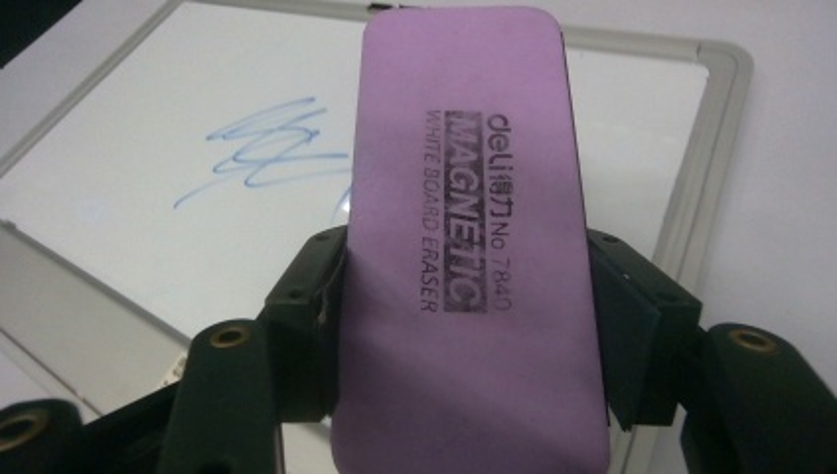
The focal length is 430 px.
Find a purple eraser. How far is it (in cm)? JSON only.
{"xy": [472, 397], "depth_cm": 7.8}
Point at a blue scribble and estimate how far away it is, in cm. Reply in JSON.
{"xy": [277, 133], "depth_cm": 26.6}
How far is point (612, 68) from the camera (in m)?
0.23
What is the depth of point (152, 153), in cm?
28.6
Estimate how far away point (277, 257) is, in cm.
22.3
